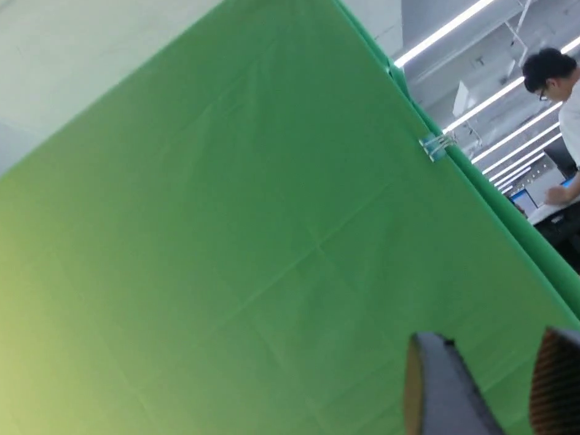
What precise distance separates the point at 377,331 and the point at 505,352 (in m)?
0.148

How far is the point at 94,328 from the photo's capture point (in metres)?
0.745

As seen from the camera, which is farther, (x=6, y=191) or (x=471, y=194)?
(x=6, y=191)

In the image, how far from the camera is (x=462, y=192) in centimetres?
66.9

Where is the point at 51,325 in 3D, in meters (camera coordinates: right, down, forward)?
(-0.324, 0.147, 0.757)

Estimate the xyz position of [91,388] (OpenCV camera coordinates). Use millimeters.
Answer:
(-264, 228, 741)

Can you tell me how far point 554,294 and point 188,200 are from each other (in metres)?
0.461

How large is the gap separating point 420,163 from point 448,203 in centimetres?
5.9

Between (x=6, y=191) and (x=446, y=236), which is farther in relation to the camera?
(x=6, y=191)

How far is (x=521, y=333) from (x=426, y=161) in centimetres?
22.8

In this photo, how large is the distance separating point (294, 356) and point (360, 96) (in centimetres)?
33.6

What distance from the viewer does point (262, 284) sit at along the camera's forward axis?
2.318 feet

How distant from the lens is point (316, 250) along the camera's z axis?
696 millimetres

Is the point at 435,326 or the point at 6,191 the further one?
the point at 6,191

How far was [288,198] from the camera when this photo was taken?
0.708 m

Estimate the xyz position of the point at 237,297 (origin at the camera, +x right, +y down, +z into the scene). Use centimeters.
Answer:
(-6.7, 10.2, 71.1)

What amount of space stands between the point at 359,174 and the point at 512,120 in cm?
544.3

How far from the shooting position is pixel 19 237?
774mm

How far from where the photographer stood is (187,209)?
2.401 ft

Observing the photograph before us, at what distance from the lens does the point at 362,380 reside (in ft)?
2.215

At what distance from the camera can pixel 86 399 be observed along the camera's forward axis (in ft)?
2.432
